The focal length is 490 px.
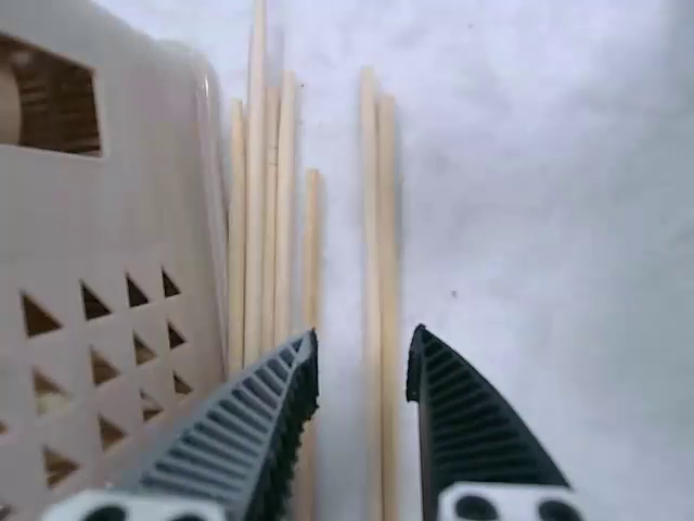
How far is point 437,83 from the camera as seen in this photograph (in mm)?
154

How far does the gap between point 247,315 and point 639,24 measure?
151 millimetres

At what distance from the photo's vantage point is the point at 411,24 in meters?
0.154

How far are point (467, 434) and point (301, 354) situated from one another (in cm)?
4.5

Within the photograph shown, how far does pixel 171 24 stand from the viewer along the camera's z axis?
174 millimetres

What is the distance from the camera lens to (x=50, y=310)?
10.7 cm

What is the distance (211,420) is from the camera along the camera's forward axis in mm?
99

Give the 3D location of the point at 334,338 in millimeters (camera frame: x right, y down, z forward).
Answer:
(-1, 29, 171)

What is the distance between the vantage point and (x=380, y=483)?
173 mm

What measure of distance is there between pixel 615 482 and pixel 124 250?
16.3 cm

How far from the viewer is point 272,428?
0.097 m

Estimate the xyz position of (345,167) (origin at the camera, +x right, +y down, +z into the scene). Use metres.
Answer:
(0.003, -0.029, 0.164)

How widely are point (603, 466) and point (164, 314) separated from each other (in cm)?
14.4

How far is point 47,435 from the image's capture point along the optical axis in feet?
0.340

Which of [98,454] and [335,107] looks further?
[335,107]

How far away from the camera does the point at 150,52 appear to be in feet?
0.483

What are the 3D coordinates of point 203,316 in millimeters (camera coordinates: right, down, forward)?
(-45, 21, 167)

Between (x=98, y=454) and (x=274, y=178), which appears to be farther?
(x=274, y=178)

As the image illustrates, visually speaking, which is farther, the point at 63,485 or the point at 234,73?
the point at 234,73

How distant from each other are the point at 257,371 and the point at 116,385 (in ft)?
0.129
